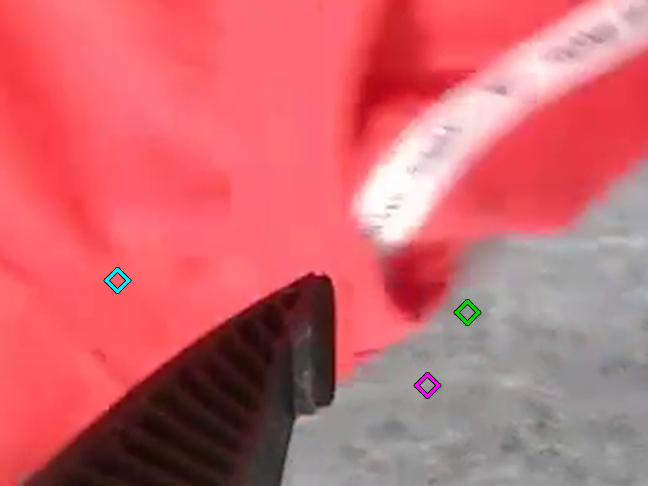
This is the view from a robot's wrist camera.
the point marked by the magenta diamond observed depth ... 20.5 centimetres
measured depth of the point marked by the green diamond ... 18.9 centimetres
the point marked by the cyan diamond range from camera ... 20.2 centimetres
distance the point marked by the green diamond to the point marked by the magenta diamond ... 2.5 centimetres
